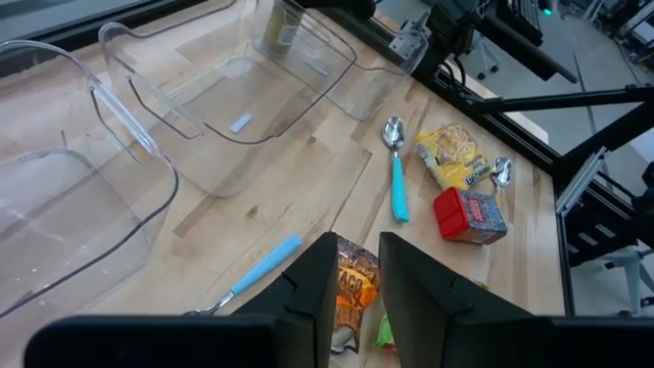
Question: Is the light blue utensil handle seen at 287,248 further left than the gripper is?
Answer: yes

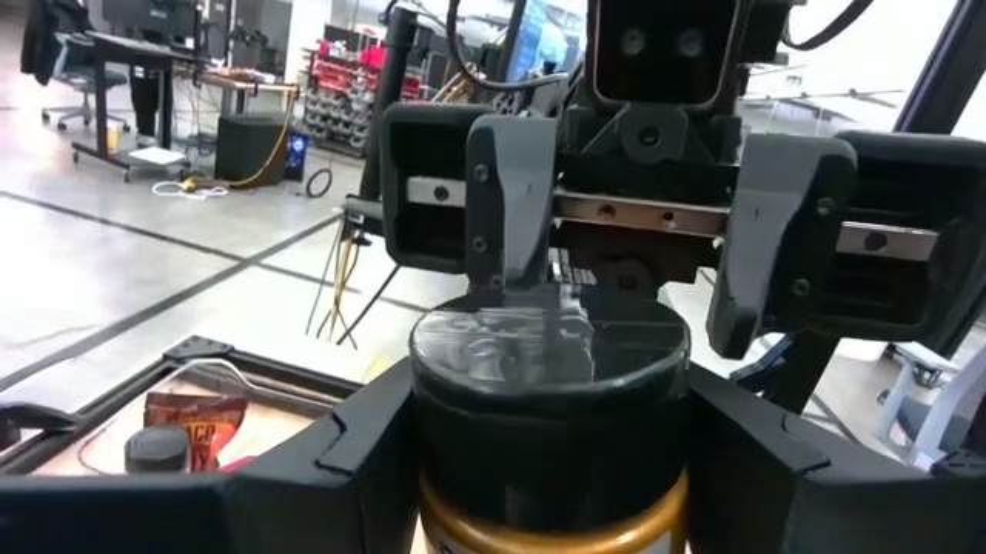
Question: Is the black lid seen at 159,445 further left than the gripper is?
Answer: yes

